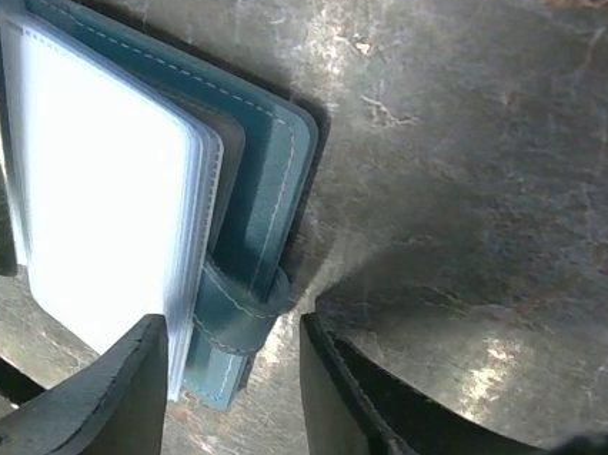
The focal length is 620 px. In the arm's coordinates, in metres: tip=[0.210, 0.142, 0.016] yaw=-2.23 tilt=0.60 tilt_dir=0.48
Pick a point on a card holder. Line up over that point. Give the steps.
Card holder: pixel (244, 301)
Where the gripper would land: (234, 325)
Gap right in the image ≈ 0.004 m
Gap up in the image ≈ 0.012 m
Image right, in the arm's axes = (cos(yaw), sin(yaw)) = (cos(-2.23), sin(-2.23)) = (-0.612, -0.790)
Image up, in the arm's axes = (-sin(yaw), cos(yaw)) = (0.790, -0.612)
Move = gap right · image right + gap up · image up = 0.004 · (-0.612, -0.790) + 0.012 · (0.790, -0.612) = (0.007, -0.011) m
Target = tip + move = (0.210, 0.142) + (0.007, -0.011) = (0.217, 0.131) m
Length of the move = √(0.007² + (-0.011)²) = 0.013 m
Lined up to begin with (within 0.02 m)? 0.013 < 0.02, so yes
